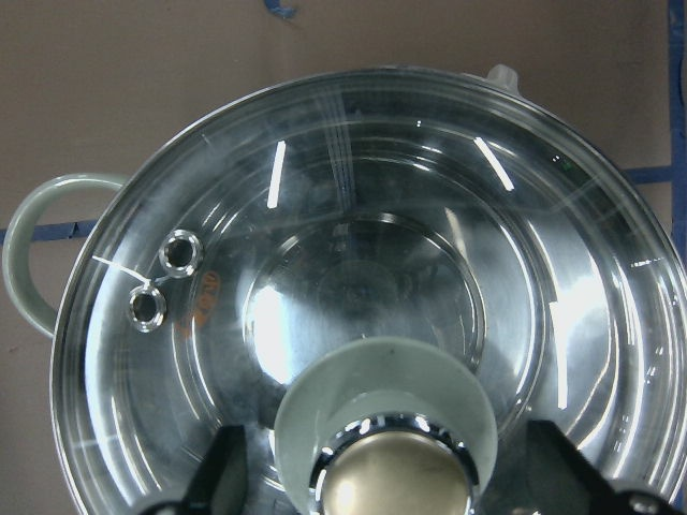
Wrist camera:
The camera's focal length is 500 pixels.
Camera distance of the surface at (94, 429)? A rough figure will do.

0.19 m.

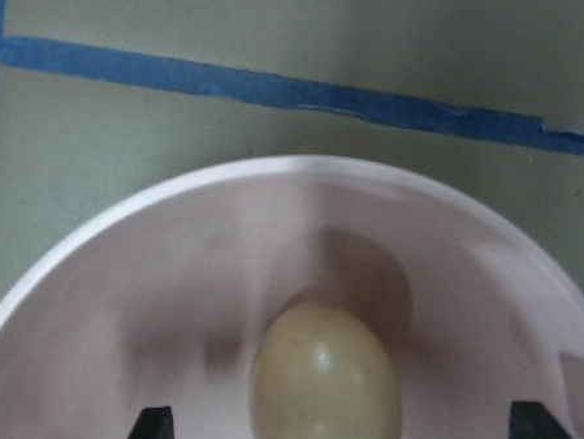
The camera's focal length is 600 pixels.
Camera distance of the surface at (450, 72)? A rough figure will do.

0.19 m.

